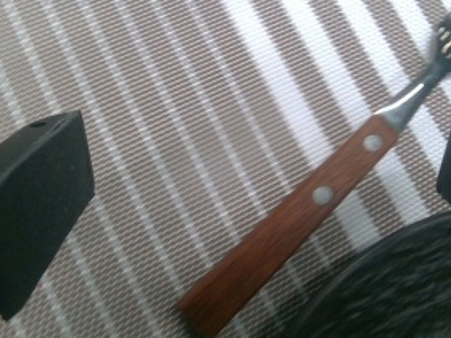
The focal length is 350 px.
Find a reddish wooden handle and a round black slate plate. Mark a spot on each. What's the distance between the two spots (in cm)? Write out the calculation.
Reddish wooden handle: at (227, 287), depth ~ 11.4 cm
Round black slate plate: at (429, 292), depth ~ 11.2 cm
Gap across the image ~ 6.5 cm
Depth gap = 11.4 - 11.2 = 0.2 cm
Straight-line distance = sqrt(gap across the image**2 + depth gap**2) = sqrt(6.5**2 + 0.2**2) = 6.5 cm
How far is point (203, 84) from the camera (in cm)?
13.1
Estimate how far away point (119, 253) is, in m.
0.12
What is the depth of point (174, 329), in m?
0.11
